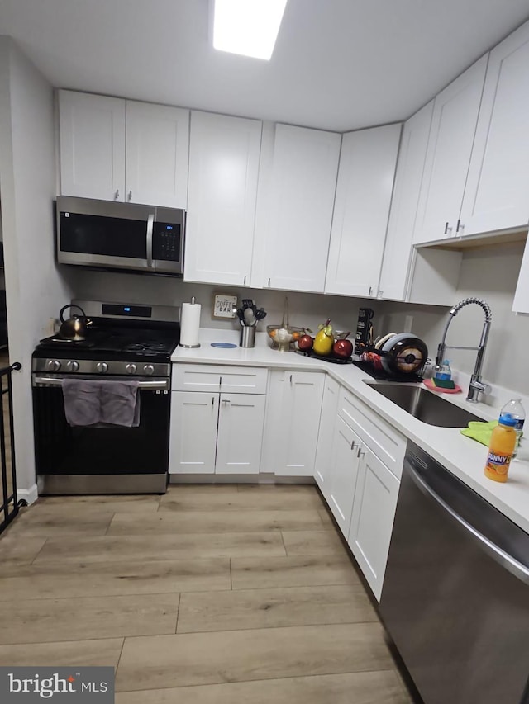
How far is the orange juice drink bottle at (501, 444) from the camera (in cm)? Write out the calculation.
Endpoints: (509, 413), (494, 481)
Real size ≈ 20.1 cm
Size in pixels = √((509 − 494)² + (481 − 413)²) = 70 px
Focal length ≈ 350 px
Depth = focal length × real size ÷ size in pixels = 350 × 20.1 ÷ 70 = 100.5 cm
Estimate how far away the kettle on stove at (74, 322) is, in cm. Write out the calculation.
Endpoints: (74, 303), (74, 341)
Real size ≈ 23.9 cm
Size in pixels = 341 − 303 = 38 px
Depth = focal length × real size ÷ size in pixels = 350 × 23.9 ÷ 38 = 220.1 cm
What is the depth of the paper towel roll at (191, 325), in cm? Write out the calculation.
Endpoints: (191, 302), (189, 348)
Real size ≈ 32.3 cm
Size in pixels = √((191 − 189)² + (348 − 302)²) = 46 px
Depth = focal length × real size ÷ size in pixels = 350 × 32.3 ÷ 46 = 245.8 cm
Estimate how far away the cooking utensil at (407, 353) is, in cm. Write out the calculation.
Endpoints: (380, 350), (428, 350)
Real size ≈ 27.9 cm
Size in pixels = 428 − 380 = 48 px
Depth = focal length × real size ÷ size in pixels = 350 × 27.9 ÷ 48 = 203.4 cm
